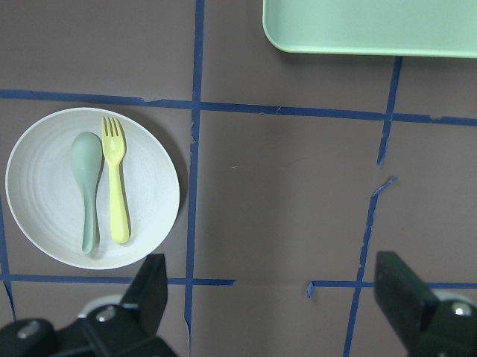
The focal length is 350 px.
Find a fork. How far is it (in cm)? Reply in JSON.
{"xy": [112, 130], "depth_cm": 40.6}
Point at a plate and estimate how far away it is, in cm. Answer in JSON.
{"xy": [43, 196], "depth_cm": 42.5}
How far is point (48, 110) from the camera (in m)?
0.41
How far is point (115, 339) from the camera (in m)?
0.09
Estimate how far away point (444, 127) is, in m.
0.44
